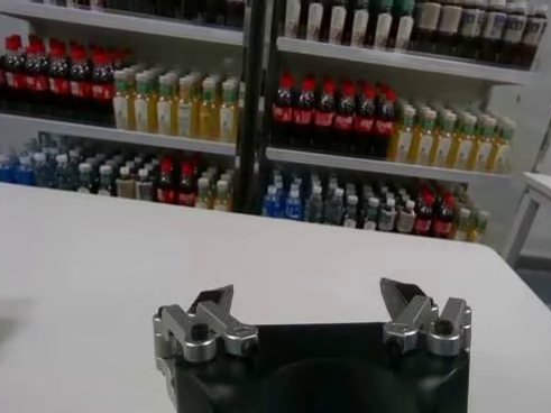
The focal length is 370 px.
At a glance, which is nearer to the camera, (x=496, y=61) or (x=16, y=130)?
(x=496, y=61)

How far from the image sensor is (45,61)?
1295 millimetres

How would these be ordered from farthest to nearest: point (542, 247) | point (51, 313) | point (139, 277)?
1. point (542, 247)
2. point (139, 277)
3. point (51, 313)

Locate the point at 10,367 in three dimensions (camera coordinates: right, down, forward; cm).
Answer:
(-22.1, 13.5, 32.3)

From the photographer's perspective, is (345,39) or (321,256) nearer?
(321,256)

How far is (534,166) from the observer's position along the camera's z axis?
117.1cm

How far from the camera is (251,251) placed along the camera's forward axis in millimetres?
527

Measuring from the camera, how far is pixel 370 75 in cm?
148.2

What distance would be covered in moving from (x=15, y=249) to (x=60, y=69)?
1041 millimetres

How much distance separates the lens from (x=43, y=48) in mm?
1309

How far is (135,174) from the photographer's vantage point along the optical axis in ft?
4.621

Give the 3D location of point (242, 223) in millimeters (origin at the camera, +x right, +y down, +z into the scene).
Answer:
(-51, 28, 603)

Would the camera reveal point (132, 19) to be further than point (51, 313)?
Yes

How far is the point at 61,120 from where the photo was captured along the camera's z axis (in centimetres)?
132.5

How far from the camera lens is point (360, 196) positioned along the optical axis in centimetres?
144.2

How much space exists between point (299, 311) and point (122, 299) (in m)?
0.193

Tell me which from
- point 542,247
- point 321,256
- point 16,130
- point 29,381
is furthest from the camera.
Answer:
point 542,247

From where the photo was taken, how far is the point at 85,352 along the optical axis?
1.128 feet

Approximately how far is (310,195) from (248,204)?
228 millimetres

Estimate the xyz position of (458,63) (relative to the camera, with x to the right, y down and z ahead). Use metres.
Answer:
(0.595, -0.464, 1.168)

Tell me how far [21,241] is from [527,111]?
57.45 inches

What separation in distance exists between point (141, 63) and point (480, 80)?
4.490ft

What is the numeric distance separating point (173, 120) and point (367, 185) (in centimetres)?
78.5
